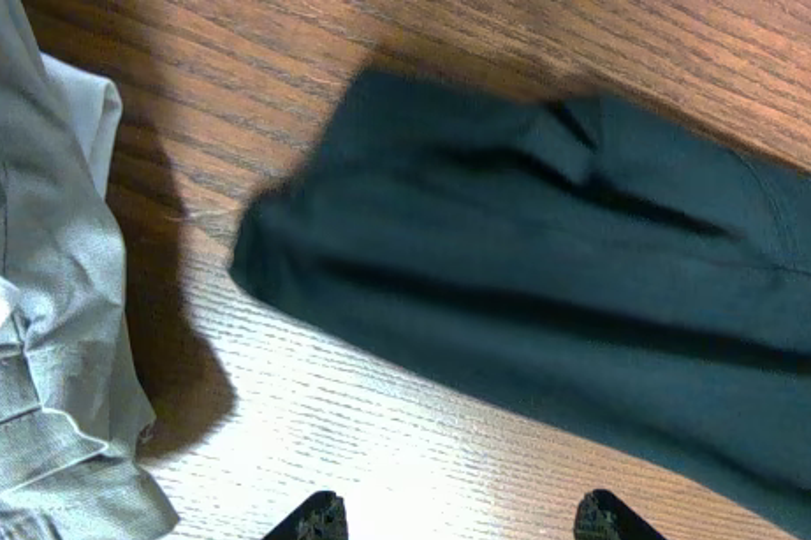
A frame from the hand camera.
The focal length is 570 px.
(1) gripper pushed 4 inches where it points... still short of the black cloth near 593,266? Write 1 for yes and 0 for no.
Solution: 1
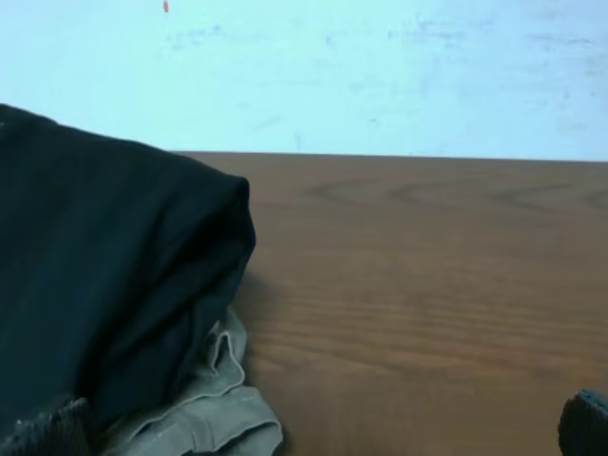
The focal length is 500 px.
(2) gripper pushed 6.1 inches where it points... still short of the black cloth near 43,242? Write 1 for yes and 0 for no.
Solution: 0
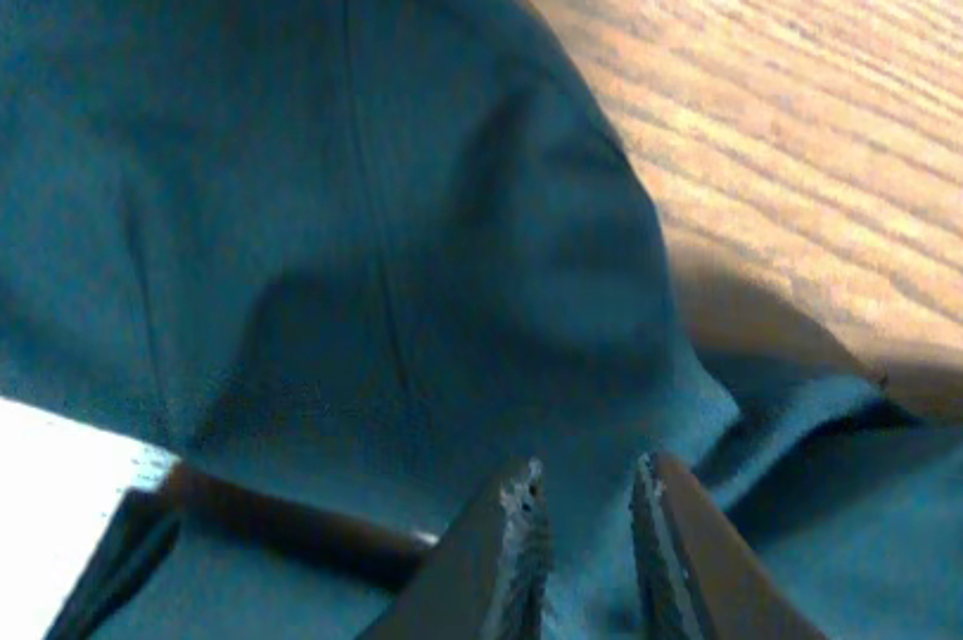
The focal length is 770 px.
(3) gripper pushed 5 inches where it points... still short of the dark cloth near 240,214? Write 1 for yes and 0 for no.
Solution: 0
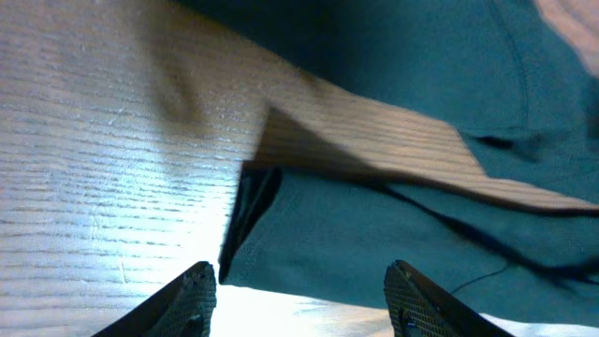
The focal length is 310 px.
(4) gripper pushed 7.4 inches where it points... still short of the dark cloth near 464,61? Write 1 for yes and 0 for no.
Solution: 0
